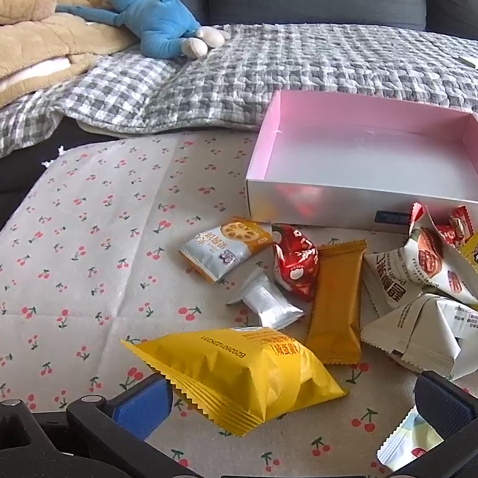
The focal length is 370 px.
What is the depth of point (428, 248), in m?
0.237
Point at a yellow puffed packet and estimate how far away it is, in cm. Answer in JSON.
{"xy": [238, 375], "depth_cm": 13.8}
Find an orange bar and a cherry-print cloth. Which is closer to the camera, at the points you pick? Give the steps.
Orange bar: pixel (337, 301), depth ≈ 25.6 cm
Cherry-print cloth: pixel (59, 249), depth ≈ 31.1 cm
Compare the depths: 25.6 < 31.1
Closer to the camera: orange bar
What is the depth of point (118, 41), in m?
0.615
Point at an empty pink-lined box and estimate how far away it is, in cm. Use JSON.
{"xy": [382, 112], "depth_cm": 41.3}
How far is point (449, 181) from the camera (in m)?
0.366
